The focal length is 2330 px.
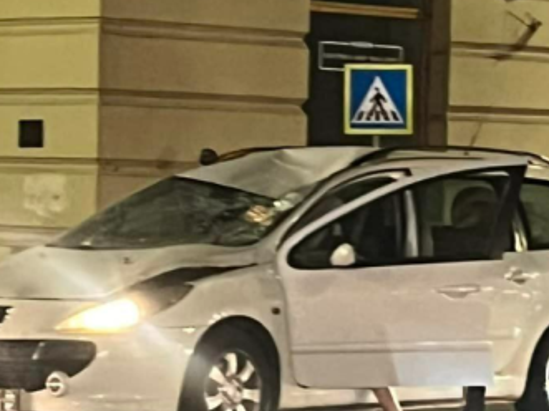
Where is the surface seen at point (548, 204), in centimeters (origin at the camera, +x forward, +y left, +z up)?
(1441, -168, 0)

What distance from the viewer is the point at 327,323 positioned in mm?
13046

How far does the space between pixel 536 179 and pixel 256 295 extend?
243 cm

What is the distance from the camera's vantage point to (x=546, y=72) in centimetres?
2560

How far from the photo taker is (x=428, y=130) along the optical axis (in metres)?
25.1

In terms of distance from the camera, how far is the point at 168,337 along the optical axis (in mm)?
12427

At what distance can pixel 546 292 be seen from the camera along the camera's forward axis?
46.0ft

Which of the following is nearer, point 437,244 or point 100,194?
point 437,244

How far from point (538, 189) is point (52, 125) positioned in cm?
879

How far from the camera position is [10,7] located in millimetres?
22578

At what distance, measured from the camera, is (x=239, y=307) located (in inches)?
499

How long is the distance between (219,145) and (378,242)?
9513 millimetres

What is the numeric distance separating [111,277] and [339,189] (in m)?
1.58

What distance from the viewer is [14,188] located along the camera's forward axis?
22.7 m

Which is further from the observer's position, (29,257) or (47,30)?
(47,30)

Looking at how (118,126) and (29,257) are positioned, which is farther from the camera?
(118,126)

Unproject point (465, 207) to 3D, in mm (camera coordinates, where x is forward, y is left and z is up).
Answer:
(13950, -1137, -15)

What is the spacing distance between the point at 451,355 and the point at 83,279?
2.30 metres

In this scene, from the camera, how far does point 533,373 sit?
14.1m

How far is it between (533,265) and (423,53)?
11.3 meters

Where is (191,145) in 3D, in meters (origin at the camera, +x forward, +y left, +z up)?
(22.63, 0.81, 0.59)
